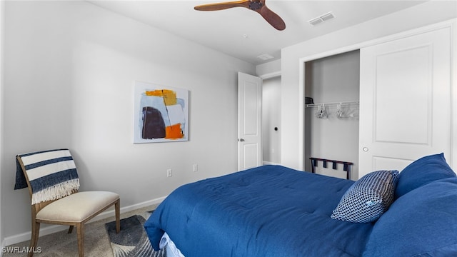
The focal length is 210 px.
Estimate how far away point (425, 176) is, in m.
1.09
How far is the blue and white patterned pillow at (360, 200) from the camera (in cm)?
102.5
